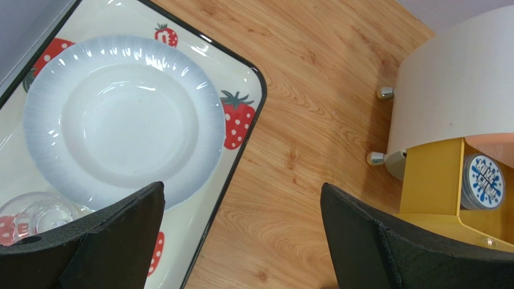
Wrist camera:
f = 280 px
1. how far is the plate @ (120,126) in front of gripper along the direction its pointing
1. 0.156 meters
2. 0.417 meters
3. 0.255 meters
1.
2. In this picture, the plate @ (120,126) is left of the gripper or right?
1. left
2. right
1.
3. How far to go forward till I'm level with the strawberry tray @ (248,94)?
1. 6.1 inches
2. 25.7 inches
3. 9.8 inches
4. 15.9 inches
3.
